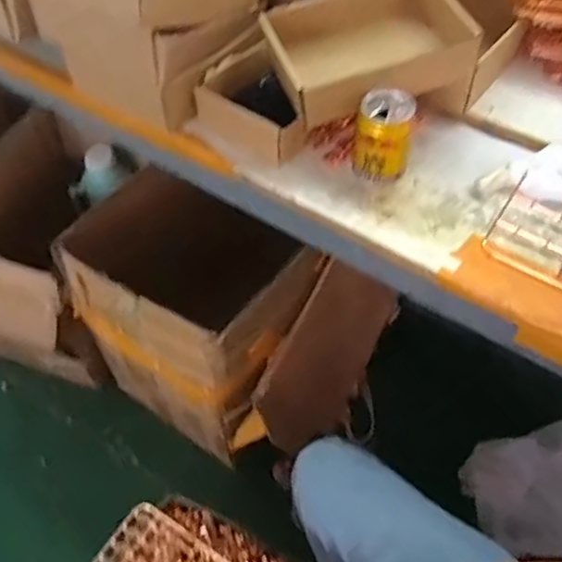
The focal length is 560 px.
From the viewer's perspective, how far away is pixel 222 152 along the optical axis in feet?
2.21

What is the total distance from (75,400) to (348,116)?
2.846ft

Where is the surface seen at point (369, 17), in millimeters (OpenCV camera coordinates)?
(110, -326, 675)

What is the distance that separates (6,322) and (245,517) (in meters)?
0.56

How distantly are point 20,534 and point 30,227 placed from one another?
64.7cm

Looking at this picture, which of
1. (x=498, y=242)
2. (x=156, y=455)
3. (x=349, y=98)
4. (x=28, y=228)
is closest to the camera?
(x=498, y=242)

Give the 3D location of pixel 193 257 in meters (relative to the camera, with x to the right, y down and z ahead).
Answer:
(-0.132, -0.036, 0.862)

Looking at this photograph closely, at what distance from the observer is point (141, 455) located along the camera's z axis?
3.779 ft

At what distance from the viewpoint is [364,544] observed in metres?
0.56

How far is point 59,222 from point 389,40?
0.97 metres

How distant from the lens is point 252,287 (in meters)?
0.87

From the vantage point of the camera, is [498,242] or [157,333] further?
[157,333]

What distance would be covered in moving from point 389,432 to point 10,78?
946 mm

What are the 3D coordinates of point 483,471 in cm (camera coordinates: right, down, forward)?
(37.9, 35.5, 102.8)

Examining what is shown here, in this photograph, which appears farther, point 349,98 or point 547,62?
point 547,62

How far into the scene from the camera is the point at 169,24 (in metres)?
0.60

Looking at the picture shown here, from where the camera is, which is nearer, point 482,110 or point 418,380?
point 482,110

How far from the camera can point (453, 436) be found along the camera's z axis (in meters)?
1.16

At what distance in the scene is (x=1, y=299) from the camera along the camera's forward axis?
39.90 inches

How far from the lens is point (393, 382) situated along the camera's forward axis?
1187mm

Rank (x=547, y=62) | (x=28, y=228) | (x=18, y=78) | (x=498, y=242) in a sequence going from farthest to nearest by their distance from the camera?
(x=28, y=228) → (x=18, y=78) → (x=547, y=62) → (x=498, y=242)

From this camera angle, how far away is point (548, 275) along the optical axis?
0.55 metres

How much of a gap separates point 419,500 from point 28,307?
74.1 cm
